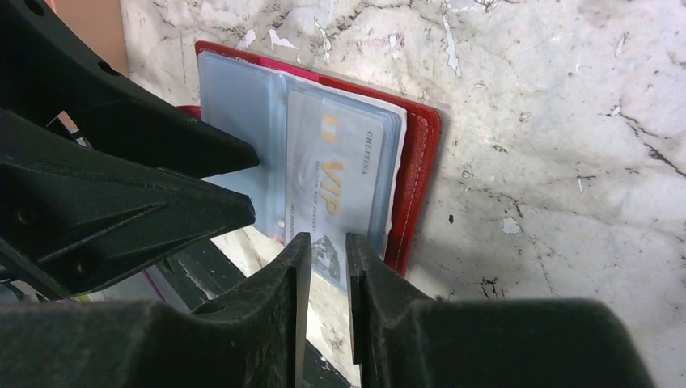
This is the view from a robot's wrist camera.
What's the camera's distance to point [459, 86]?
approximately 11.6 centimetres
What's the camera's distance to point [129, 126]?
approximately 16.5 centimetres
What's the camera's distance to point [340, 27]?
approximately 14.0 centimetres
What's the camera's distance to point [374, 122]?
approximately 12.9 centimetres
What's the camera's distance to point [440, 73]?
approximately 11.9 centimetres
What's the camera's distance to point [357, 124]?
approximately 13.5 centimetres
